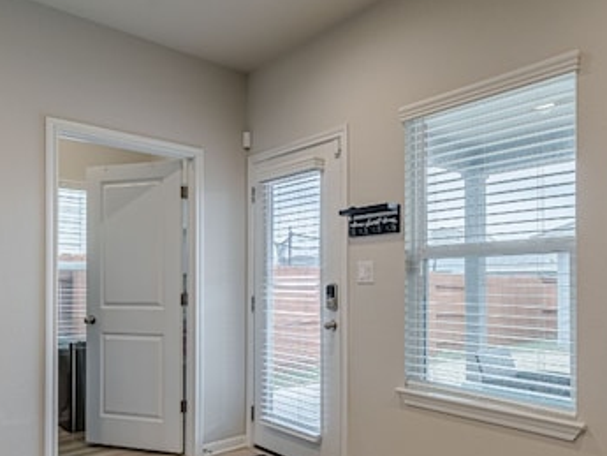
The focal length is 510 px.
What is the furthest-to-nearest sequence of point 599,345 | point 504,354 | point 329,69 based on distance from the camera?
point 329,69 > point 504,354 > point 599,345

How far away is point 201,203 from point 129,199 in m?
0.61

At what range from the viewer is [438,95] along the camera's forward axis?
258 centimetres

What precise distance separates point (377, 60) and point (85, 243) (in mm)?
2983

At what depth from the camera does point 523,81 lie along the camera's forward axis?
87.6 inches

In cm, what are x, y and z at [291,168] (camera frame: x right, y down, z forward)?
(-7, -39, 349)

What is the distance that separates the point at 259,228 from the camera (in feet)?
12.4

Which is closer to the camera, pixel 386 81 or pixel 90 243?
pixel 386 81

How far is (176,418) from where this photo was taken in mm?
3565

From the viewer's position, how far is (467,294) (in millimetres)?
2406

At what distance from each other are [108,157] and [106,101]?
1532 mm

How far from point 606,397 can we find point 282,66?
114 inches

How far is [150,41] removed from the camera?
3.58 metres

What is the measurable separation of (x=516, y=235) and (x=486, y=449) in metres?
1.01

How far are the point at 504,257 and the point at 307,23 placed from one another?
193cm

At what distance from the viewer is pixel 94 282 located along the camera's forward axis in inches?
159

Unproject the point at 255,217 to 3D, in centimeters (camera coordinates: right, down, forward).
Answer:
(-34, -6, 382)

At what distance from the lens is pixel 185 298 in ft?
12.0

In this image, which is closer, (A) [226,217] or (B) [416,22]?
(B) [416,22]

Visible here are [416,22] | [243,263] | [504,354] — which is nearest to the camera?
[504,354]

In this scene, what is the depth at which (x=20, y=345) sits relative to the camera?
2.94m

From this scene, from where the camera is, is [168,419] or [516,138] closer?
[516,138]

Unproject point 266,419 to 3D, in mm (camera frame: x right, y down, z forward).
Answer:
(-261, 1390, 3573)
